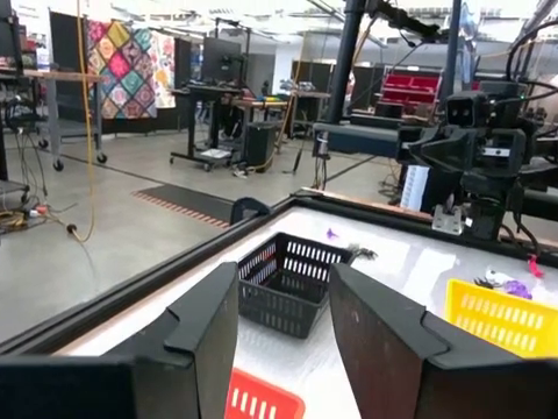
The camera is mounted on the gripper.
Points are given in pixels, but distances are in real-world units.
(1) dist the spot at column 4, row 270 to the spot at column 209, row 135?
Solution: That's roughly 134.6 in.
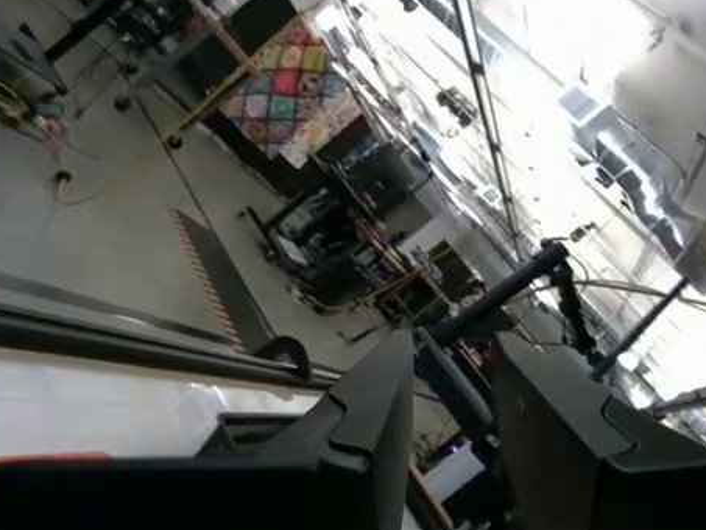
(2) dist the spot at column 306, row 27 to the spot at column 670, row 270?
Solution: That's roughly 160.3 in.
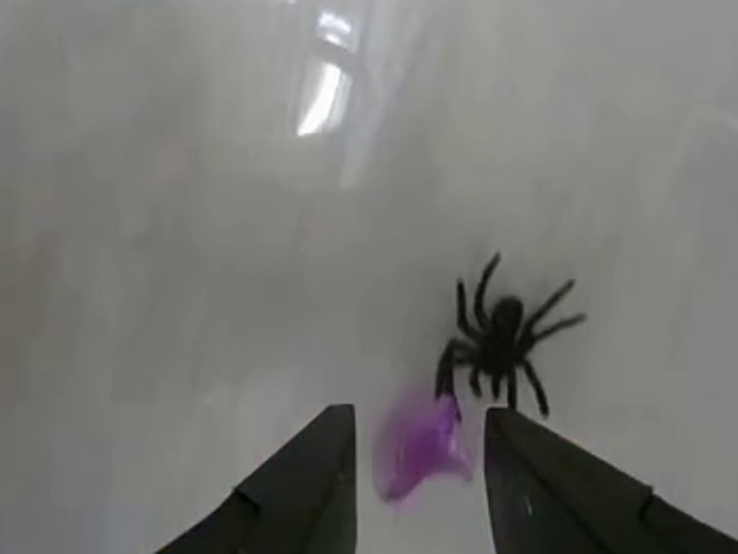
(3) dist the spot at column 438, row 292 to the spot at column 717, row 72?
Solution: That's roughly 2.8 in.
